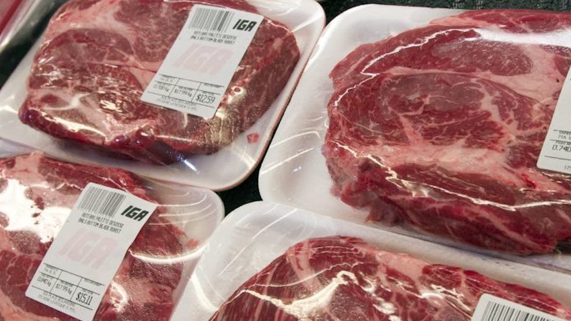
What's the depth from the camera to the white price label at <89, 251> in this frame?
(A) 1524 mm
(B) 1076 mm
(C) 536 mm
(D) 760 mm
C
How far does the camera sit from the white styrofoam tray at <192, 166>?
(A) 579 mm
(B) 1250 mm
A
